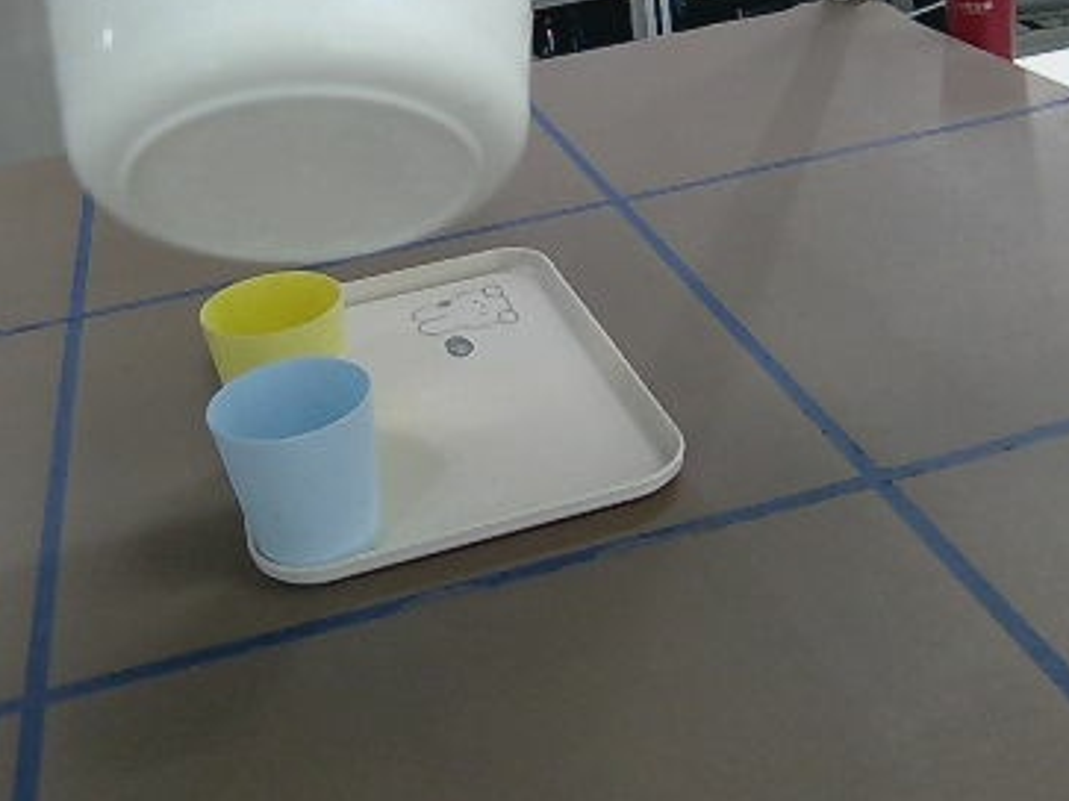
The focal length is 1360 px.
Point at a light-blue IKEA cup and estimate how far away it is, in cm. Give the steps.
Location: (295, 434)
Edge pixels: (285, 359), (303, 564)
Apparent span = √((303 - 285)² + (564 - 359)²) = 206 px
Physical span ≈ 9.9 cm
Distance = focal length · physical span / apparent span = 1360 · 9.9 / 206 = 65.4 cm
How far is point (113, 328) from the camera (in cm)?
92.5
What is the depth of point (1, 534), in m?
0.712
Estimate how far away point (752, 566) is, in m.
0.608
